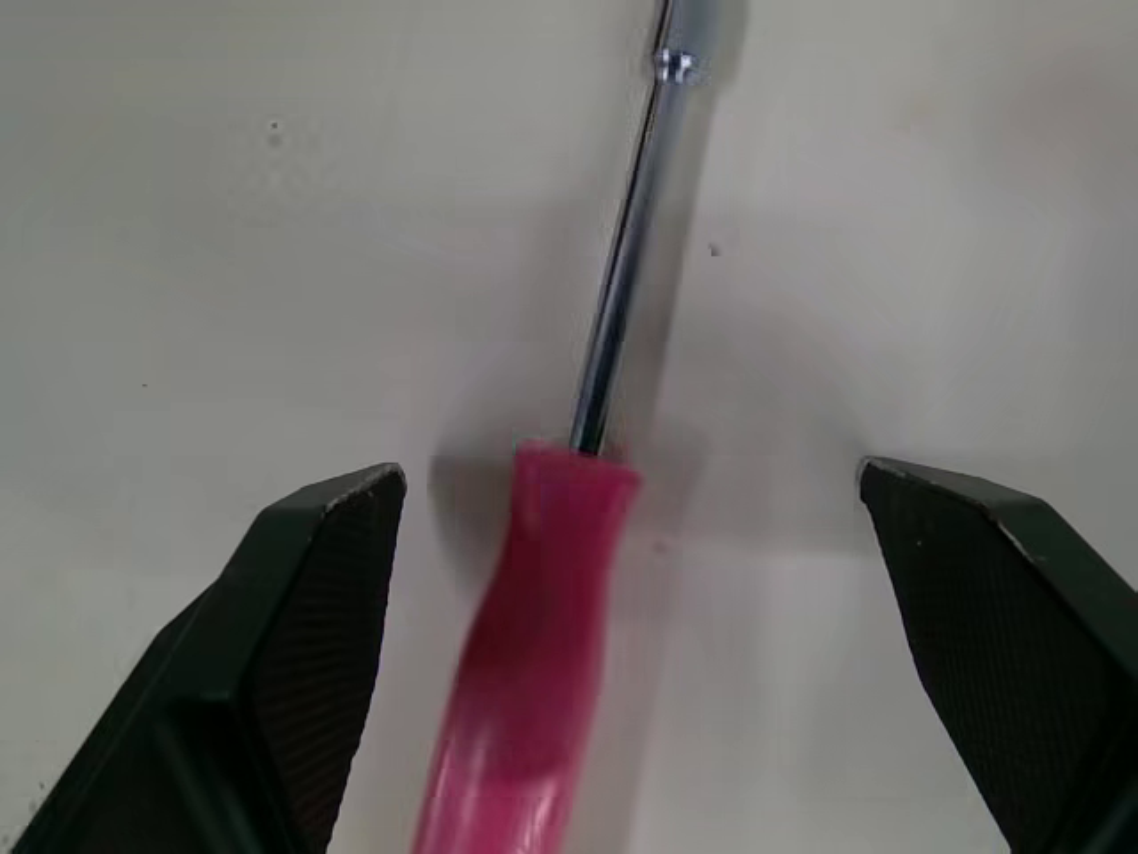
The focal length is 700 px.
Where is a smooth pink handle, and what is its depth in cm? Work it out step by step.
Location: (523, 694)
Edges: (467, 646), (600, 678)
Span in the image = sqrt((600 - 467)^2 + (678 - 646)^2) = 137 px
True span: about 1.9 cm
Depth = focal length * true span / span in the image = 700 * 1.9 / 137 = 9.7 cm
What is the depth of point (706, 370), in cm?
9.9
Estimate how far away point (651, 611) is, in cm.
10.1
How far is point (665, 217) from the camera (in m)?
0.099
